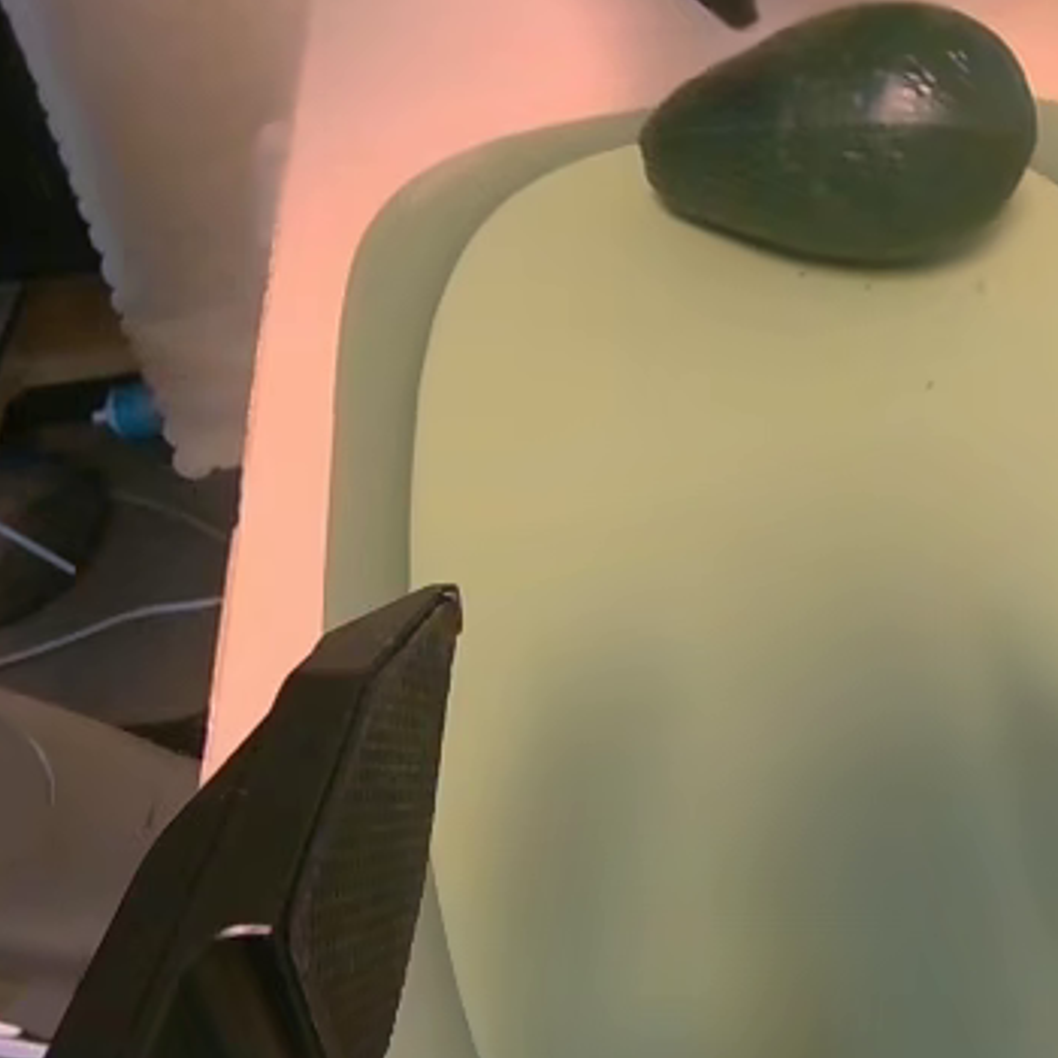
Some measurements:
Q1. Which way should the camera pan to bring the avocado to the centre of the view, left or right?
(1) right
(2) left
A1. 1

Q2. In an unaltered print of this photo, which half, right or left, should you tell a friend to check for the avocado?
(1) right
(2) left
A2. 1

